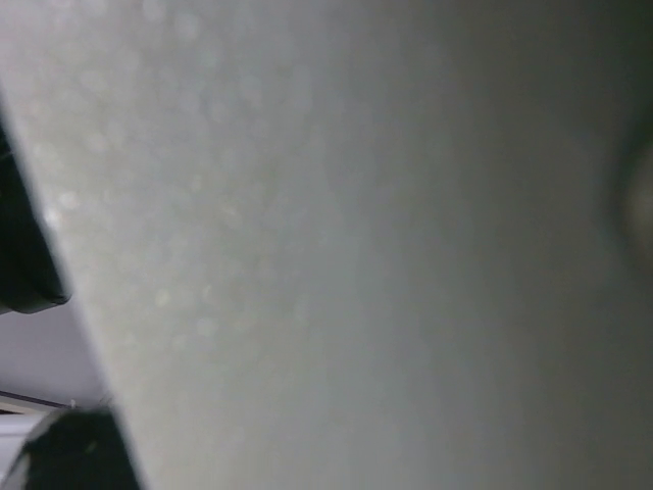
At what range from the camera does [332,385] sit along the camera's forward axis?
0.088 ft

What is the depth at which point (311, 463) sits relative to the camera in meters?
0.028

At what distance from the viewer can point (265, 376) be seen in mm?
28

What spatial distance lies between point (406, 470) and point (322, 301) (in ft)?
0.042

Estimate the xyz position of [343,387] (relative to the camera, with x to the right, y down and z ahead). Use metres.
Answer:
(0.001, 0.009, 0.027)

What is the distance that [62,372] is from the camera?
1.719 feet

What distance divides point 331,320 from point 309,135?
0.012m

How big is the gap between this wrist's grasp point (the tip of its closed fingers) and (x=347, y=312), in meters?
0.124

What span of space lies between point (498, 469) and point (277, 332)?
0.017 metres

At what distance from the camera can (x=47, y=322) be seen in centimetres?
49.1

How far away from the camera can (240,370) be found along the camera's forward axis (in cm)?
2.9

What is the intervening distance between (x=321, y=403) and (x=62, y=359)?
0.616 m

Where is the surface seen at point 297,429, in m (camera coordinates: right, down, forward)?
(-0.002, 0.013, 0.028)

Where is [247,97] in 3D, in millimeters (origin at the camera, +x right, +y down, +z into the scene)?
(-5, -9, 25)

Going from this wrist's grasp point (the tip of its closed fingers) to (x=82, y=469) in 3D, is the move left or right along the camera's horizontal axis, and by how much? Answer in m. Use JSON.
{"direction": "left", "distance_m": 0.016}

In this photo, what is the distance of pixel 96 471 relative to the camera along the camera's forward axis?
0.030 metres

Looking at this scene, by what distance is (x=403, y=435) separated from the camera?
0.087ft

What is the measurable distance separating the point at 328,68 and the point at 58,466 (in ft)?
0.113

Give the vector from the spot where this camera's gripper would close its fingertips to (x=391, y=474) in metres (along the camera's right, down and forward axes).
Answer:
(0.006, -0.005, -0.122)

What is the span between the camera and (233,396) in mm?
28
